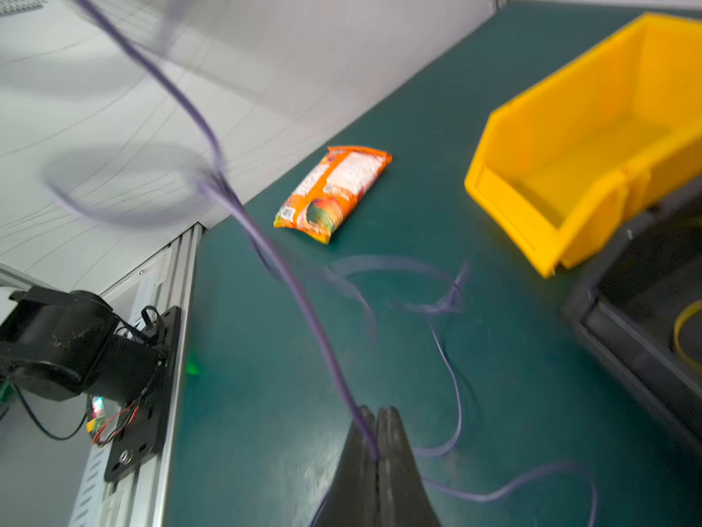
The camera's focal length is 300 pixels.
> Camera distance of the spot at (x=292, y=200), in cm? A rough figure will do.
45 cm
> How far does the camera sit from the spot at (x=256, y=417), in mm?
296 mm
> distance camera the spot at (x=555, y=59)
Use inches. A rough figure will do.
15 in
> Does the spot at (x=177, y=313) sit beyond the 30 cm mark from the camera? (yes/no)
yes
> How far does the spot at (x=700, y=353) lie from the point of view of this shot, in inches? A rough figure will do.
6 in
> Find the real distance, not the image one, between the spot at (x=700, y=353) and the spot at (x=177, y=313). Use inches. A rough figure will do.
22 in
